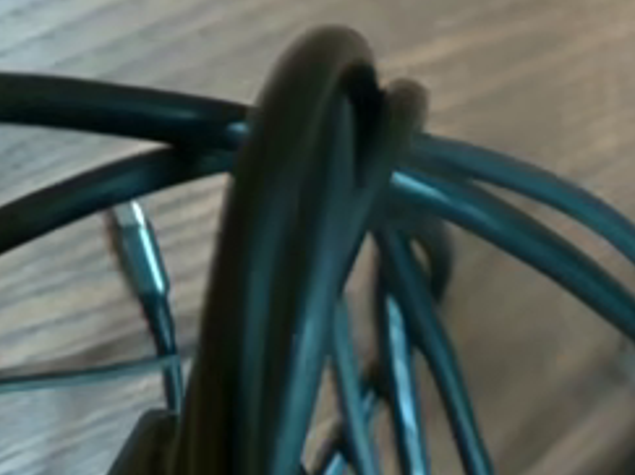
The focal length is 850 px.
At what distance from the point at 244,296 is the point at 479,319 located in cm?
26.2

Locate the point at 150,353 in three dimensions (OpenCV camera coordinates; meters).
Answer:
(-0.051, 0.035, 0.259)

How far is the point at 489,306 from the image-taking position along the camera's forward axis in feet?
1.067

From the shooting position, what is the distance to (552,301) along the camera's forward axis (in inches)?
13.44

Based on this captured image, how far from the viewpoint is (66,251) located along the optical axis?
0.244 m

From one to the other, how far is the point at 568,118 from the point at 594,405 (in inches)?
4.49

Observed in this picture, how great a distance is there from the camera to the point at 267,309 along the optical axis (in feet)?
0.232

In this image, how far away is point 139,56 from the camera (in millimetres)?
250

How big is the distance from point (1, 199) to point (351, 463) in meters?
0.140

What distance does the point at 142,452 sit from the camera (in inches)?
3.21

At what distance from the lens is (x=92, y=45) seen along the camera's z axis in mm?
242

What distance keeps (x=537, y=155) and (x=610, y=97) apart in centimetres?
4.5

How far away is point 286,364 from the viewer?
70mm

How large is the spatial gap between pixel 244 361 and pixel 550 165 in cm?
28.5

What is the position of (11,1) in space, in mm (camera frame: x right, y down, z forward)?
(-87, -67, 229)

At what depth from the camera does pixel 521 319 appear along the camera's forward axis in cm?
33.4

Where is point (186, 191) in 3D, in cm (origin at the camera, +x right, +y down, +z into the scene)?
(-4.1, -1.4, 26.1)
